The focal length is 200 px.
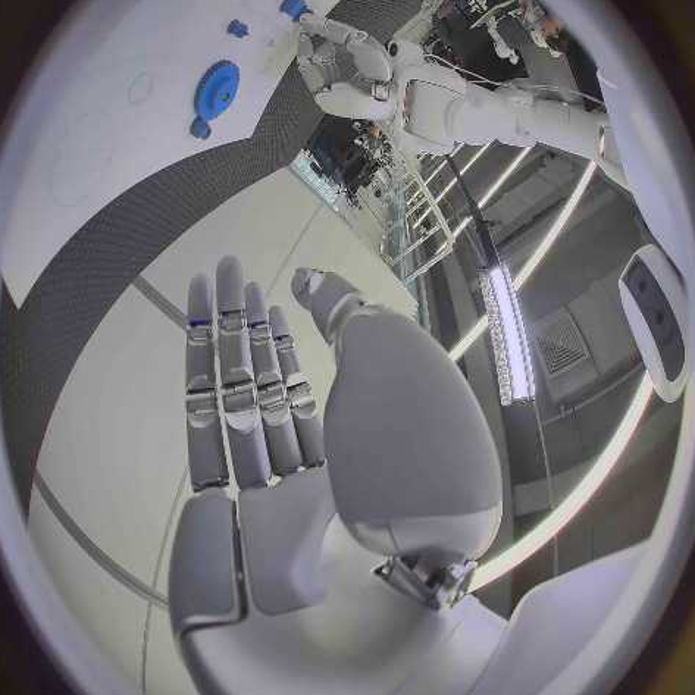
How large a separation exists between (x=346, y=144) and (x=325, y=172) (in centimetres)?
31.1

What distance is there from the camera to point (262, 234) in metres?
1.057

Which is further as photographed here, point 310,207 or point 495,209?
point 495,209

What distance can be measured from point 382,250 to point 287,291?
2.403m

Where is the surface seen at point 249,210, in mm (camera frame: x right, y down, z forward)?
(-582, -656, 995)

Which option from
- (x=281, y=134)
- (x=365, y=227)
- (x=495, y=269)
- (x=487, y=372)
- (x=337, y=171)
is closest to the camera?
(x=281, y=134)

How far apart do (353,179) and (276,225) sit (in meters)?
1.033

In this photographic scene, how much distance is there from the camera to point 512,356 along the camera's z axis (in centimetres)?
48.8

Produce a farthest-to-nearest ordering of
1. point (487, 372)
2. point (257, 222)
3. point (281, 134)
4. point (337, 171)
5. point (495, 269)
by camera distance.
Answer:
point (487, 372)
point (337, 171)
point (257, 222)
point (495, 269)
point (281, 134)

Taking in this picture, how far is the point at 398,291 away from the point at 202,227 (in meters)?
1.423

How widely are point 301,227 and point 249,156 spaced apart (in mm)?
923

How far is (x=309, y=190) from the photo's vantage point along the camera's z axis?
116.2 centimetres

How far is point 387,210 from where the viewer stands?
345.1 cm

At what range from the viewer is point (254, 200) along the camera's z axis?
39.52 inches

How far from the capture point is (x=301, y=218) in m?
1.171

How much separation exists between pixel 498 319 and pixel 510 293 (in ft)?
0.271

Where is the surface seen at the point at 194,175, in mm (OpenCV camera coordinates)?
(-225, -206, 199)

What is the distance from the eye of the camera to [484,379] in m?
2.102

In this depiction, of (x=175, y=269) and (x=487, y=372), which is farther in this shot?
(x=487, y=372)

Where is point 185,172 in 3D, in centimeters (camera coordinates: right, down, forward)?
(-22.0, -19.4, 17.7)

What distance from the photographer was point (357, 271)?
138.3cm

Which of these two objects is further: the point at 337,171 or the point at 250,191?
the point at 337,171

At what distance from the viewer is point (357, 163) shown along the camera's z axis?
157.9 centimetres
